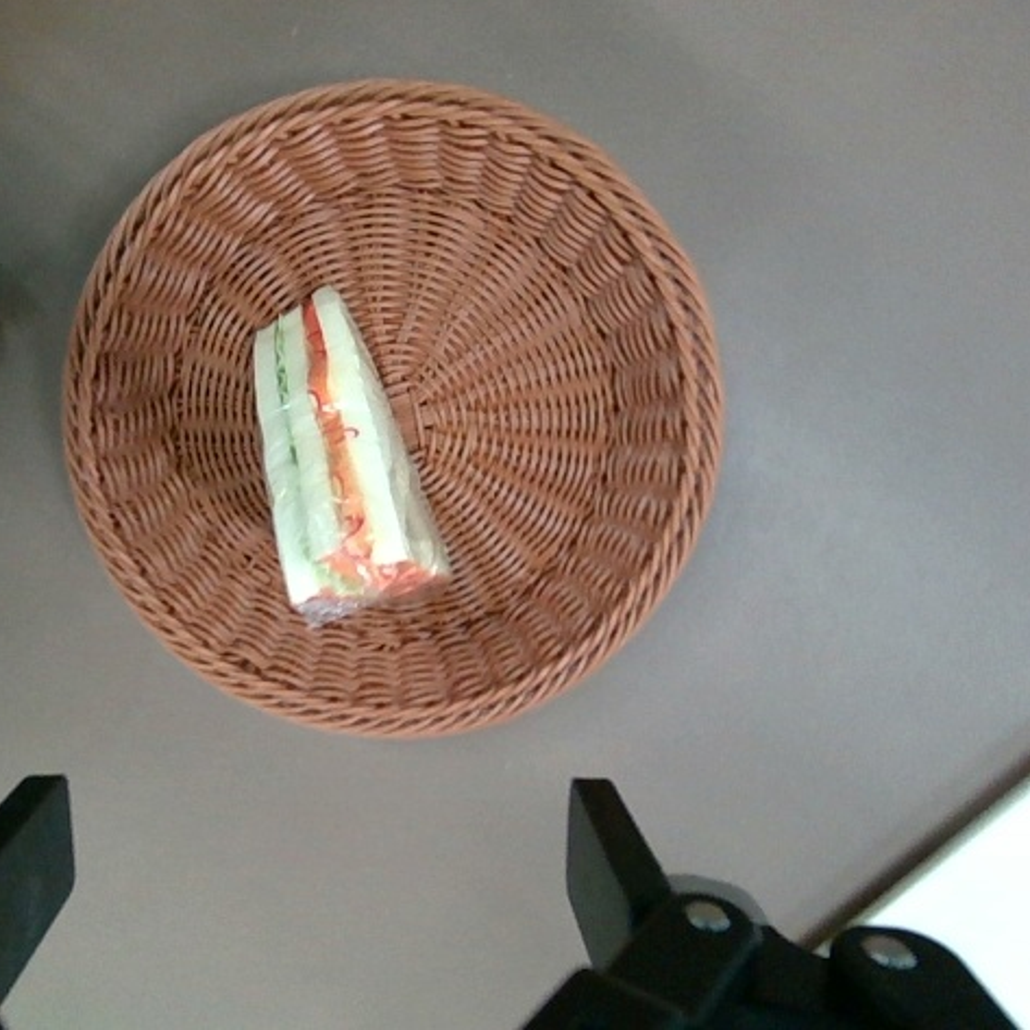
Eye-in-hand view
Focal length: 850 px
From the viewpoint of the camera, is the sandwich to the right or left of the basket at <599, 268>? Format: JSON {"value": "left"}
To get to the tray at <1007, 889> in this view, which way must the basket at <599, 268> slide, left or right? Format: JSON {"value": "right"}
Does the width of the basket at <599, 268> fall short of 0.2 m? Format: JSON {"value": false}
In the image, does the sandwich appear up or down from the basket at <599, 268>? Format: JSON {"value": "down"}
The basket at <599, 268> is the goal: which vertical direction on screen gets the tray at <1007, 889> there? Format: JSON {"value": "up"}
